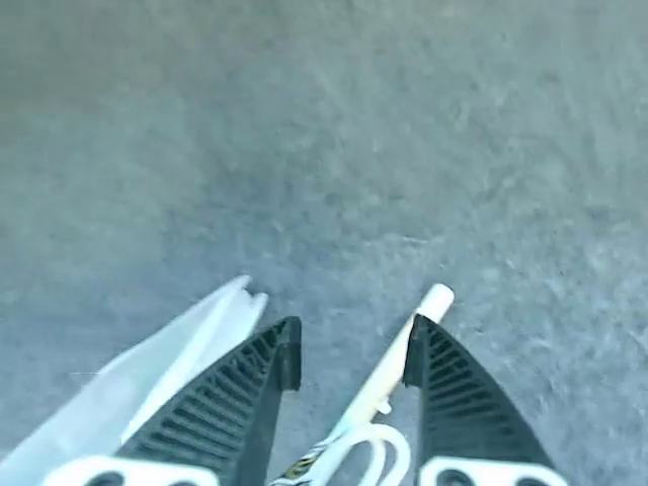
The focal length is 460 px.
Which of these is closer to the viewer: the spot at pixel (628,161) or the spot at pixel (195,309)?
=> The spot at pixel (628,161)
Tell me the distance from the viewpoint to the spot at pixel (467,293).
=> Approximately 216 mm
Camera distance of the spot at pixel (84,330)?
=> Approximately 312 mm
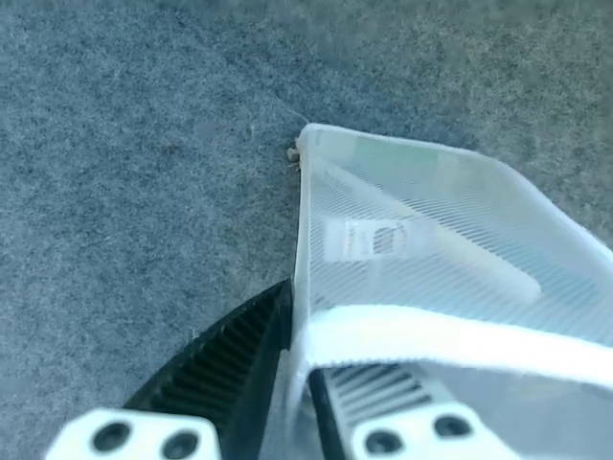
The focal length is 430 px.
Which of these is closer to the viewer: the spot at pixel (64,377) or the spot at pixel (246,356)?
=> The spot at pixel (246,356)
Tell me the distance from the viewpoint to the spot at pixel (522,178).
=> Approximately 271 mm
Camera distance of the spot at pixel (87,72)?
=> Approximately 266 mm
